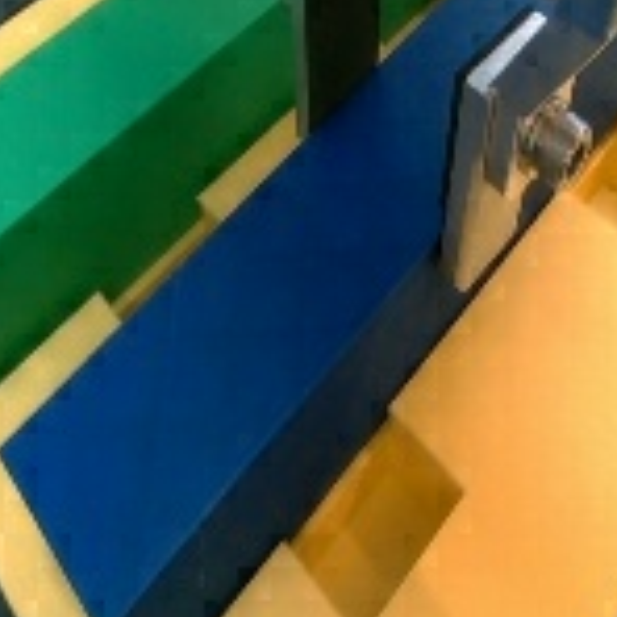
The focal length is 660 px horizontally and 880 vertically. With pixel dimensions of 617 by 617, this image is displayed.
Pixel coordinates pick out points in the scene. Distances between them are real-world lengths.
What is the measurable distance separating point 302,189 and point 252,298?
0.023 m

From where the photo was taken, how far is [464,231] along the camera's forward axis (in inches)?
4.75

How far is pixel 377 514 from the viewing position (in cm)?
16.6

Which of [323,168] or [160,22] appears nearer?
[323,168]

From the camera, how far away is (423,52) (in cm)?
15.6

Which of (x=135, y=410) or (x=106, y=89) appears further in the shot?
(x=106, y=89)

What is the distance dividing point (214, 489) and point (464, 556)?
55 mm

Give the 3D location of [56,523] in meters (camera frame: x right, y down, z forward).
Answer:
(-0.043, 0.027, 0.115)

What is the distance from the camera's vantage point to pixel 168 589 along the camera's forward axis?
0.114 m

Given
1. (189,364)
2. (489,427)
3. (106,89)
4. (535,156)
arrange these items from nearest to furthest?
(535,156) < (189,364) < (489,427) < (106,89)

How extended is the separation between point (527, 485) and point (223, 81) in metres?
0.109

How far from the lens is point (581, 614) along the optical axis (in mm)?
126

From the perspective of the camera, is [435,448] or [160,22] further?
[160,22]

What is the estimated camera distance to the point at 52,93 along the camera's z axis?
0.169 meters

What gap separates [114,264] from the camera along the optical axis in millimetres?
178

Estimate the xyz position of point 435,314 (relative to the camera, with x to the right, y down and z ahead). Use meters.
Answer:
(0.029, 0.001, 0.148)

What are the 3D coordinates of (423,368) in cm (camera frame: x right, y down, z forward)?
(2.8, 1.1, 15.5)

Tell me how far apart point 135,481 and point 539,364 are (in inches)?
3.66

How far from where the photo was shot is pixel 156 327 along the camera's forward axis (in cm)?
13.1

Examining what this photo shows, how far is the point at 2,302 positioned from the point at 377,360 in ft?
0.295

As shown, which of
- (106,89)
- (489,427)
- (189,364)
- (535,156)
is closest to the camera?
(535,156)

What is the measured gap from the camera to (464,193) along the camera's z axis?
115 mm

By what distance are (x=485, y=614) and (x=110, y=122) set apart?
121 millimetres
